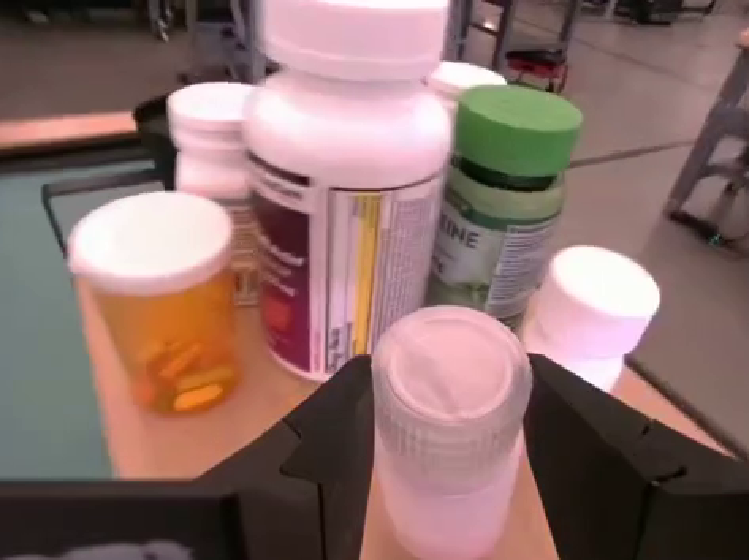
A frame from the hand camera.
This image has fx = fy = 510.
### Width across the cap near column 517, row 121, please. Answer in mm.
The physical width of the cap near column 517, row 121 comes out to 40 millimeters.

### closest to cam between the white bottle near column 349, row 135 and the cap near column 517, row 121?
Weighing the white bottle near column 349, row 135 against the cap near column 517, row 121 for camera distance, the nearer is the white bottle.

